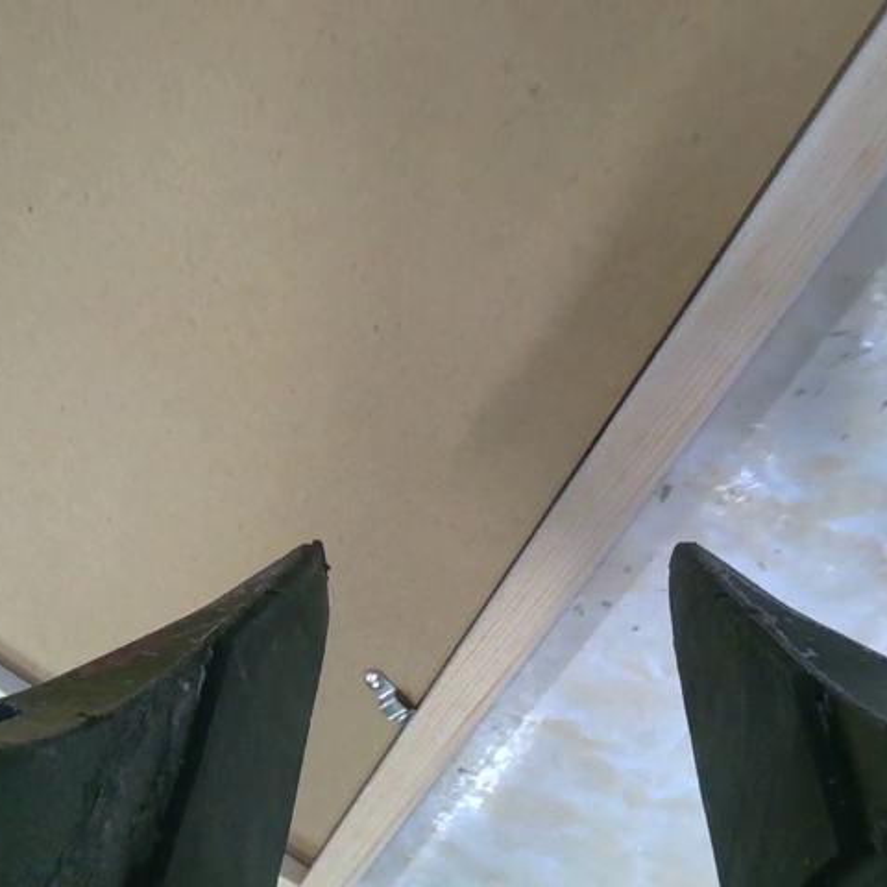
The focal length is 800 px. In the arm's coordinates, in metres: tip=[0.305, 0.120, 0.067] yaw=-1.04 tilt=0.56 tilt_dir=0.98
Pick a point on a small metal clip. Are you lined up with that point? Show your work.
Small metal clip: pixel (390, 703)
Spot straight below the gripper: (550, 470)
Offset right in the image ≈ -0.046 m
Offset up in the image ≈ -0.078 m
Image right, in the arm's axes = (cos(yaw), sin(yaw)) = (cos(-1.04), sin(-1.04)) = (0.506, -0.862)
Image up, in the arm's axes = (-sin(yaw), cos(yaw)) = (0.862, 0.506)
Move = offset right · image right + offset up · image up = -0.046 · (0.506, -0.862) + (-0.078) · (0.862, 0.506) = (-0.091, 0.000) m
Target = tip + move = (0.305, 0.120) + (-0.091, 0.000) = (0.214, 0.120) m
Distance to move = √((-0.091)² + 0.000²) = 0.091 m
Lined up (within 0.02 m)? 0.091 ≥ 0.02, so no
